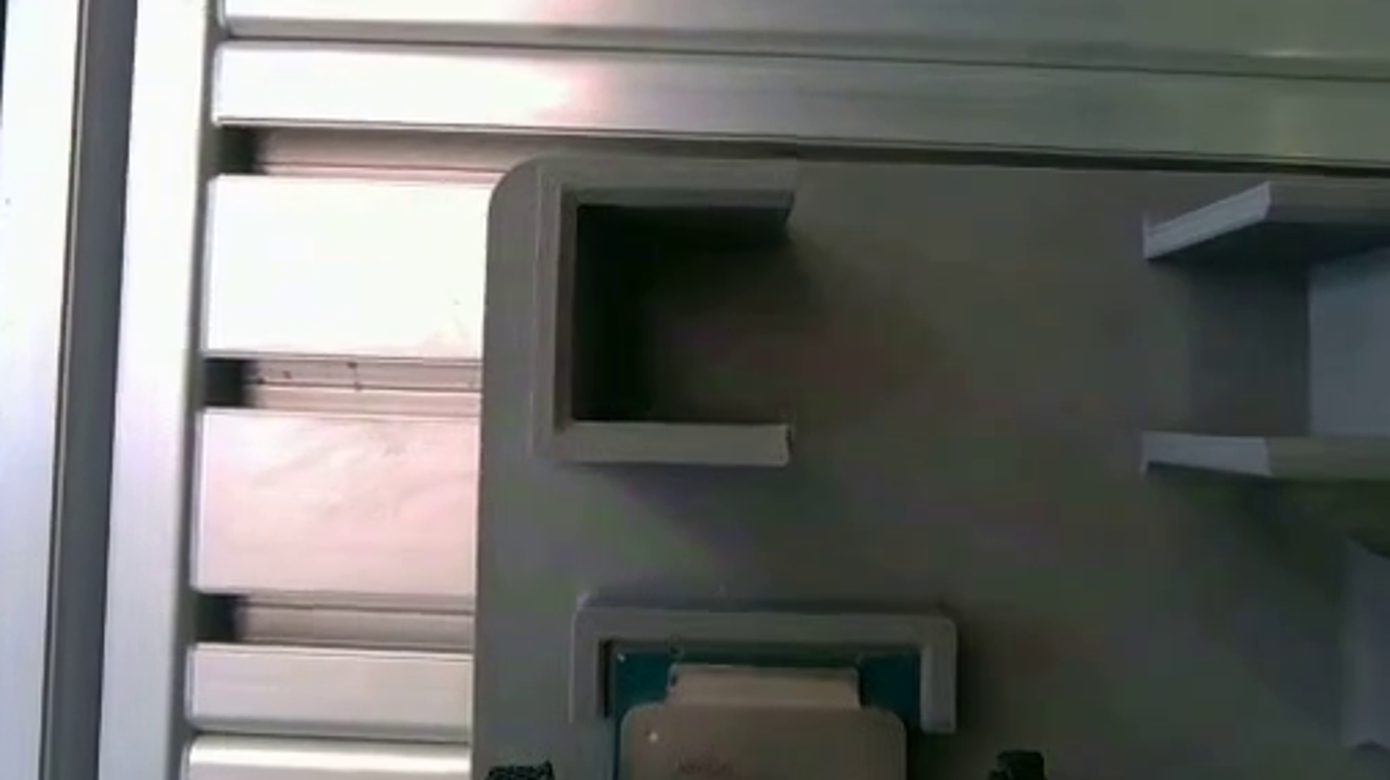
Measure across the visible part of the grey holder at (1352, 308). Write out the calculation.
Real size ≈ 3.8 cm
Edge pixels: (1330, 185), (1330, 479)
Size in pixels = 479 − 185 = 294 px
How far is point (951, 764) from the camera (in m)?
0.175
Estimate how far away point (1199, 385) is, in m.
0.178
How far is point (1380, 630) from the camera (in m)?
0.170
